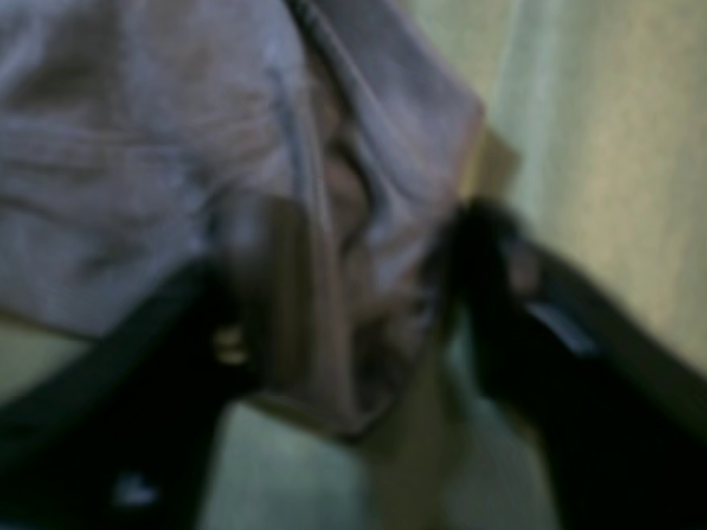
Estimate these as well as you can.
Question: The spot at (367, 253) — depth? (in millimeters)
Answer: 109 mm.

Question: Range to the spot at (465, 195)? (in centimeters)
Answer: The depth is 10.7 cm.

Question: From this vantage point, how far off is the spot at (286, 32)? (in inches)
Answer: That's 4.8 in.

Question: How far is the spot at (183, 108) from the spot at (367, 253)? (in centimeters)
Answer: Approximately 7.0 cm.

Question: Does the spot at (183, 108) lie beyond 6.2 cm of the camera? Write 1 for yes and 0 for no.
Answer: 1

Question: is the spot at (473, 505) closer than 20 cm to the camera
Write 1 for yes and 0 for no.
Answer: 1

